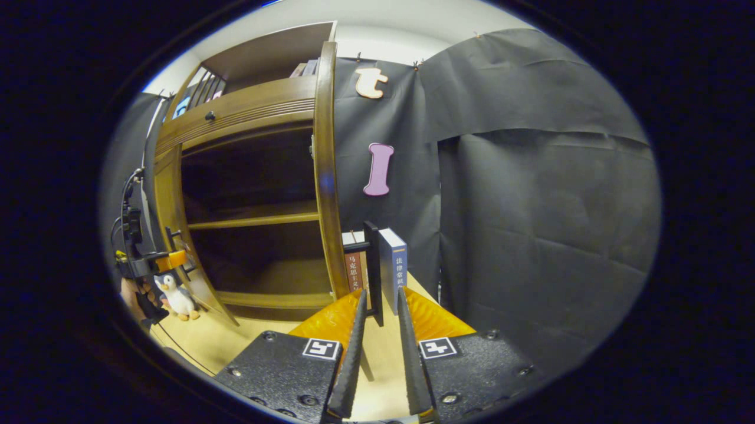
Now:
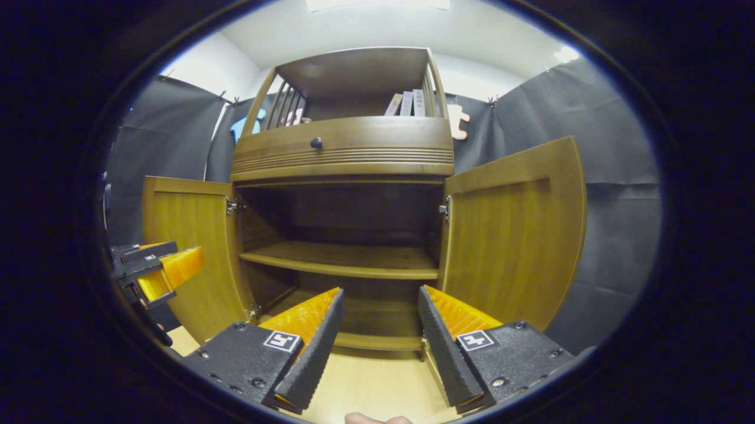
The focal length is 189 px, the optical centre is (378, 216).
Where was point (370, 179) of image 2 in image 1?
[247, 136]
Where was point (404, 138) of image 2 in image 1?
[279, 96]
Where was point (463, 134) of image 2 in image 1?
[379, 93]
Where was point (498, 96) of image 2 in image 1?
[423, 59]
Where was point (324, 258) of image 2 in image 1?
[228, 217]
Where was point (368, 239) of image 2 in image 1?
[275, 199]
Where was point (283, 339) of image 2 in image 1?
on the gripper
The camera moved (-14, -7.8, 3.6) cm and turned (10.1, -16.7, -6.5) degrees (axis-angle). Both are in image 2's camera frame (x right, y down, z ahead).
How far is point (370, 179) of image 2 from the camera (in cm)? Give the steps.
Match in image 1: (247, 136)
Lens distortion: too large to triangulate
Depth ≈ 35.2 cm
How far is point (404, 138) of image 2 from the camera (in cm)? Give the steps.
Match in image 1: (279, 96)
Lens distortion: too large to triangulate
Depth ≈ 33.9 cm
